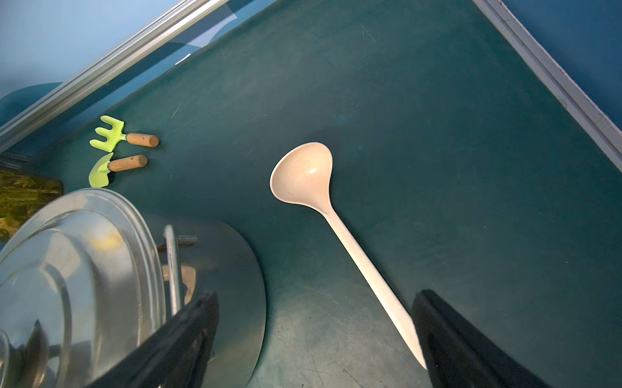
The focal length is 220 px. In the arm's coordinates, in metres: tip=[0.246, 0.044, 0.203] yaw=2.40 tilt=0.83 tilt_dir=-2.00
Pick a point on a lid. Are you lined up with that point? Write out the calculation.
Lid: at (81, 271)
Spot straight below the gripper: (362, 278)
Gap right in the picture ≈ -0.176 m
Gap up in the picture ≈ 0.011 m
Picture right, in the arm's axes = (cos(yaw), sin(yaw)) = (cos(2.40), sin(2.40)) = (-0.737, 0.675)
Picture up, in the arm's axes = (-sin(yaw), cos(yaw)) = (-0.675, -0.737)
Move = gap right × picture right + gap up × picture up = -0.176 × (-0.737, 0.675) + 0.011 × (-0.675, -0.737) = (0.122, -0.127) m
New position = tip + move = (0.246, 0.044) + (0.122, -0.127) = (0.368, -0.083) m
Length of the move = √(0.122² + (-0.127)²) = 0.176 m
Lined up (within 0.02 m)? 0.176 ≥ 0.02, so no
